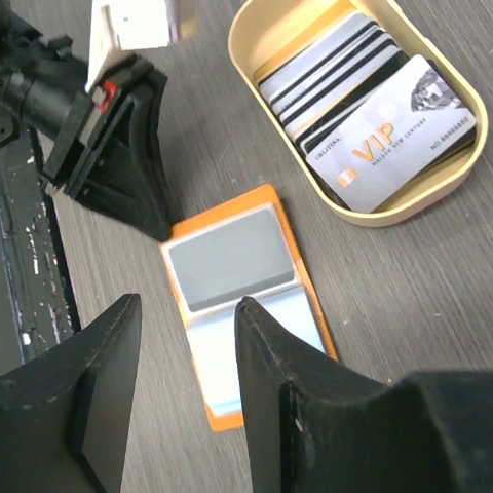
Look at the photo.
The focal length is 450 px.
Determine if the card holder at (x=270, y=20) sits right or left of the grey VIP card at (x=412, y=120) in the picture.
Left.

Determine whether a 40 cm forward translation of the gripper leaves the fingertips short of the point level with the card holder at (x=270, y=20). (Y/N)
N.

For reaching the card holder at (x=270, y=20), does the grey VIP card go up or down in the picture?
Up.

